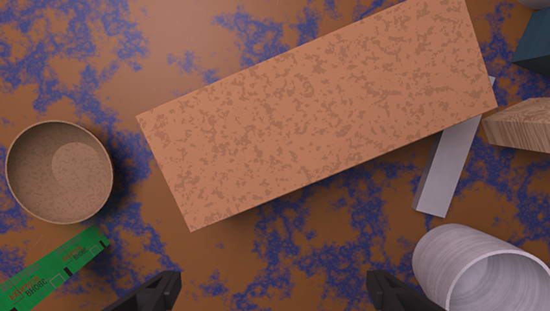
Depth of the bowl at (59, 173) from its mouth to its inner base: 27 mm
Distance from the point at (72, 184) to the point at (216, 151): 174 mm
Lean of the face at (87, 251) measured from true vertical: 0°
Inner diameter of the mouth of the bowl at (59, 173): 90 mm
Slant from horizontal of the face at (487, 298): 84°
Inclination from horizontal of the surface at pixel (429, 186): 0°
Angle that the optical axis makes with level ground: 82°
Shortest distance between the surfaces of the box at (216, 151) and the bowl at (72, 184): 55 mm
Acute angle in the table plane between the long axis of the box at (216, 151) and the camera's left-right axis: 23°
